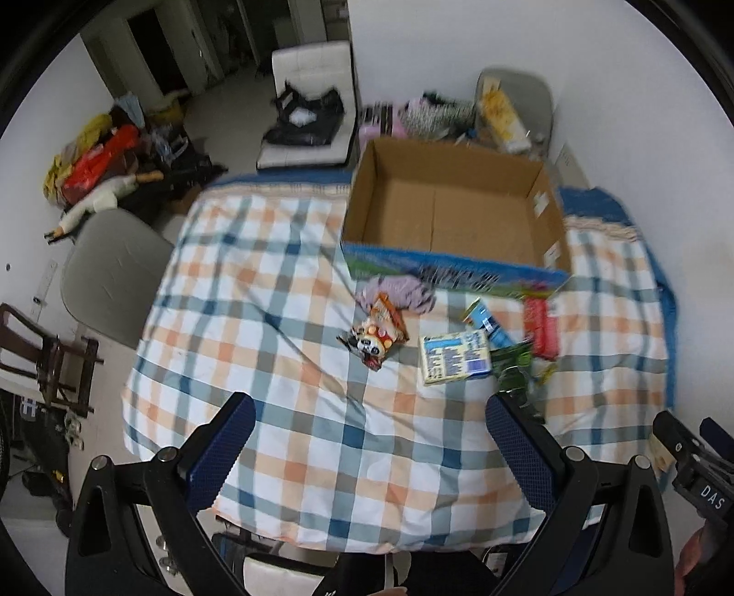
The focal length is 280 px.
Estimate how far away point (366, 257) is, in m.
0.376
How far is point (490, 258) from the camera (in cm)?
44.6
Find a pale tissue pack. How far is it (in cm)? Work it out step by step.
Pixel: (454, 358)
Edge pixels: (451, 333), (458, 380)
Size in the image = sqrt((458 - 451)^2 + (380 - 333)^2) = 48 px
Actual size ≈ 6.3 cm
Distance = focal length * actual size / size in the image = 280 * 6.3 / 48 = 36.8 cm
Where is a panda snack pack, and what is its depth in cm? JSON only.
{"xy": [374, 342], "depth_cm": 36.4}
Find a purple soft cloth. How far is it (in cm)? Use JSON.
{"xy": [402, 294], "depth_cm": 39.0}
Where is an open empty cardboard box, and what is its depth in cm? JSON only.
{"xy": [452, 216], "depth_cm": 48.4}
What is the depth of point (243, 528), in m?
0.305
